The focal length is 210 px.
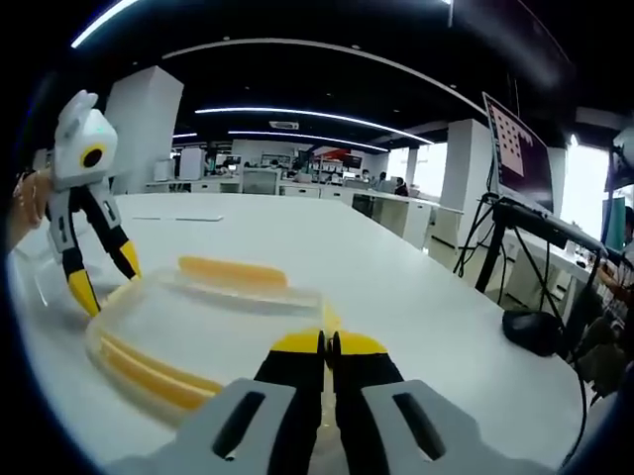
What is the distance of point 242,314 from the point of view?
16.6 centimetres

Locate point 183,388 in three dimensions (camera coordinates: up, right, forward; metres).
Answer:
(-0.087, -0.085, 0.077)

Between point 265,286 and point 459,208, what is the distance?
4.044 m

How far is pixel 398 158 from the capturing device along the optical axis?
4.976 metres

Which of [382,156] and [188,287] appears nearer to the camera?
[188,287]

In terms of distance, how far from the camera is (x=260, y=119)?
4.575 meters

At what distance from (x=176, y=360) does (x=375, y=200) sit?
363.5 cm

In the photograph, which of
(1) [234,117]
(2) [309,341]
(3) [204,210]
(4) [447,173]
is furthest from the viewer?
(1) [234,117]

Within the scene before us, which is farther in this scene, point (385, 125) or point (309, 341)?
point (385, 125)

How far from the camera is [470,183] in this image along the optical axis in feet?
10.112

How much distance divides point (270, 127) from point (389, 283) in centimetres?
564.8

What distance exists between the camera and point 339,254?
0.333m

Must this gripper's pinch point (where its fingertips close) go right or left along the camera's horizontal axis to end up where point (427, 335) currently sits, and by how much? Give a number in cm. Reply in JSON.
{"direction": "right", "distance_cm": 7.9}

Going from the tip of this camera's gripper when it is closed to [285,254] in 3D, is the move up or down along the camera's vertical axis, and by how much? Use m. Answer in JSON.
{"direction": "up", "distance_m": 0.035}

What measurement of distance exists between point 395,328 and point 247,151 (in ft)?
18.686

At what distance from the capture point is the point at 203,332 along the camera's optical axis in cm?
13.3

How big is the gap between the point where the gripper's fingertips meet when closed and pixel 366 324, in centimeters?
5.7

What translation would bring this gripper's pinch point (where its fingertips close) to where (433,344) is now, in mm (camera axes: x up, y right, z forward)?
(-36, 80, 23)

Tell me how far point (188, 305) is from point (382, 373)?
178 mm

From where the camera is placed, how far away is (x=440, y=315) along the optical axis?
0.193 metres

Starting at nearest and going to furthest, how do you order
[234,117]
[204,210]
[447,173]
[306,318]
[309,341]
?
[309,341], [306,318], [204,210], [447,173], [234,117]

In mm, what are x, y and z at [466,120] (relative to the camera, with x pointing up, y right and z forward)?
(2362, 2672, 2896)

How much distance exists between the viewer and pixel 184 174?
80.07 inches

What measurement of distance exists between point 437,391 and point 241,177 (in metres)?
2.312

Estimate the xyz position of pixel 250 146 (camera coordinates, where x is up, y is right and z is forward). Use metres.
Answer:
(2.479, -2.058, 4.803)

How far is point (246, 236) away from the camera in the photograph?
14.43 inches

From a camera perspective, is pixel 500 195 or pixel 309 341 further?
pixel 500 195
